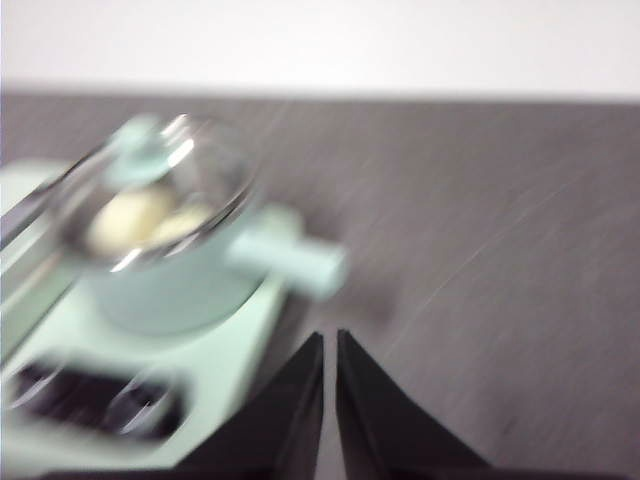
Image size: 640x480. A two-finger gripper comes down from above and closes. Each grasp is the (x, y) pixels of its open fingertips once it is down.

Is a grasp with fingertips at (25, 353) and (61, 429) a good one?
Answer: Yes

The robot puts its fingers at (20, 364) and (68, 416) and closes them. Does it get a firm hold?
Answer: Yes

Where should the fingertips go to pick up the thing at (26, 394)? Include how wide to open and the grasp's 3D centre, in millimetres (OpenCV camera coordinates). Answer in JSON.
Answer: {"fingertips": [[38, 352], [48, 428]], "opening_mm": 70, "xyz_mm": [-201, 105, 318]}

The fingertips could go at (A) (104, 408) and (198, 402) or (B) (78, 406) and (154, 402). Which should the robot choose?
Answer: A

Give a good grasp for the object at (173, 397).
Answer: [[89, 410], [212, 402]]

